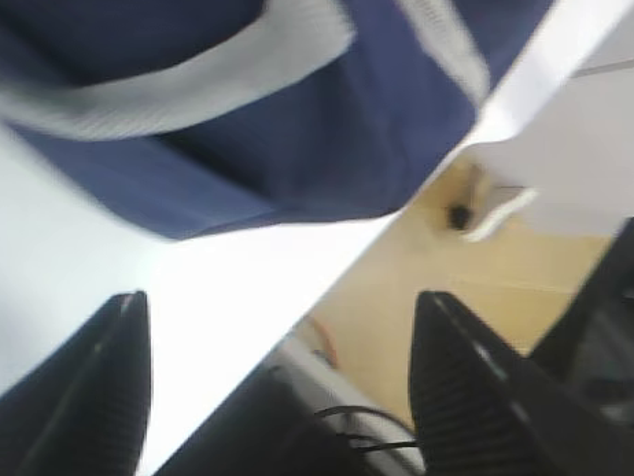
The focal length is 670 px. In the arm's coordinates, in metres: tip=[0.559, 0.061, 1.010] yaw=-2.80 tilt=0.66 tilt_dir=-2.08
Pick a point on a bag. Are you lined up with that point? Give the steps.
Bag: at (238, 41)
Spot straight below the gripper: (33, 250)
Error right in the picture ≈ 0.006 m
Error up in the picture ≈ 0.061 m
Picture right, in the arm's axes = (cos(yaw), sin(yaw)) = (cos(-2.80), sin(-2.80)) = (-0.942, -0.335)
Picture up, in the arm's axes = (-sin(yaw), cos(yaw)) = (0.335, -0.942)
Move = error right × picture right + error up × picture up = 0.006 × (-0.942, -0.335) + 0.061 × (0.335, -0.942) = (0.015, -0.059) m
Target = tip + move = (0.559, 0.061) + (0.015, -0.059) = (0.574, 0.002) m
Distance to move = √(0.015² + (-0.059)²) = 0.061 m
Lined up (within 0.02 m)? 0.061 ≥ 0.02, so no
